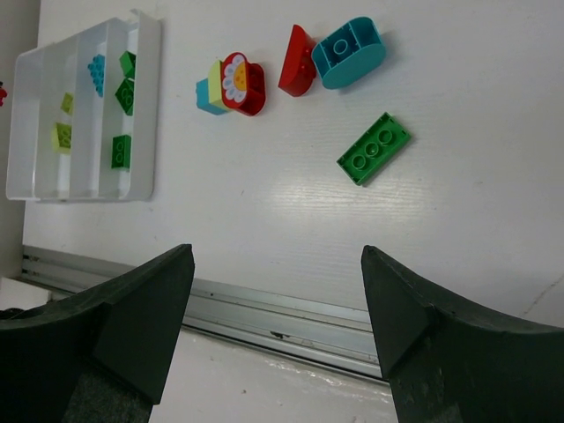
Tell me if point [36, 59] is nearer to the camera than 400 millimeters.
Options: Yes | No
No

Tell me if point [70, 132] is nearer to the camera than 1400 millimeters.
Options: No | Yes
Yes

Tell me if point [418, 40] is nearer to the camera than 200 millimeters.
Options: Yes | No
No

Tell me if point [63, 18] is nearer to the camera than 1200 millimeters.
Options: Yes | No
Yes

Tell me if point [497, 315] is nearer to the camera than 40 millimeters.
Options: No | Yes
No

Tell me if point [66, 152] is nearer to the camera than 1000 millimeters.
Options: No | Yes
Yes

